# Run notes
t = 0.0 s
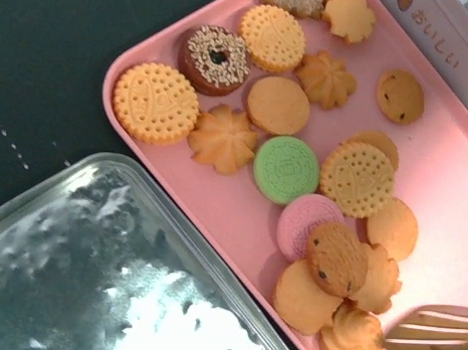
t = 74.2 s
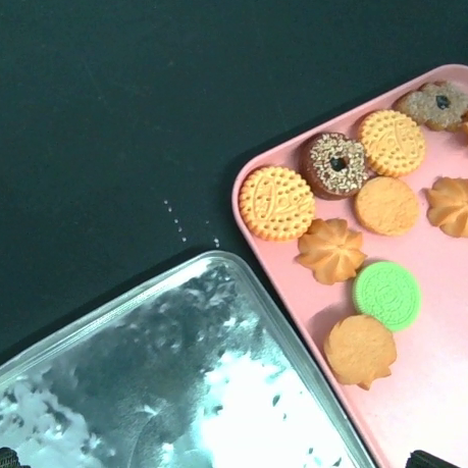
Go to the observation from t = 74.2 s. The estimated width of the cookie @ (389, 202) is 0.044 meters.
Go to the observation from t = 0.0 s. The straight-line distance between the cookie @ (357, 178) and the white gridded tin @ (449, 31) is 0.137 meters.
